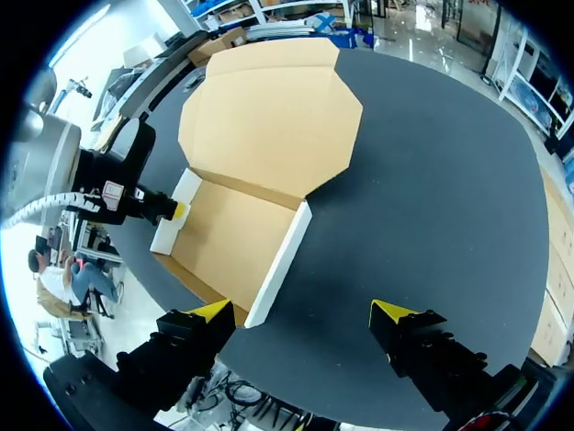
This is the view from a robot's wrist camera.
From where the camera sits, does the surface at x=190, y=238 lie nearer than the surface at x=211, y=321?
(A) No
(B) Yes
(A) No

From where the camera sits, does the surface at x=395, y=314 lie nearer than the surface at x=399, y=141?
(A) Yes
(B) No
(A) Yes

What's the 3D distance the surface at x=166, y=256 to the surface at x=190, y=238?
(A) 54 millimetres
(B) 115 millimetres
(A) 54 millimetres

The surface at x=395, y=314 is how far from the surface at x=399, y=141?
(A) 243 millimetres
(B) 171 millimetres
(A) 243 millimetres

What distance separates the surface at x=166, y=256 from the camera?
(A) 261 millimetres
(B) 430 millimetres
(A) 261 millimetres

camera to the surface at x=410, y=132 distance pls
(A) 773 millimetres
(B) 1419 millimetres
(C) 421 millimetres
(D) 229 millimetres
(D) 229 millimetres

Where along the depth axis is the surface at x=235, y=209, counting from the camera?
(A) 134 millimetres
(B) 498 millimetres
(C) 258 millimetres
(C) 258 millimetres

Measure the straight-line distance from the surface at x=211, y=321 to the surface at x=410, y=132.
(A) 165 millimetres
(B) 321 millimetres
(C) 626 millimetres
(B) 321 millimetres

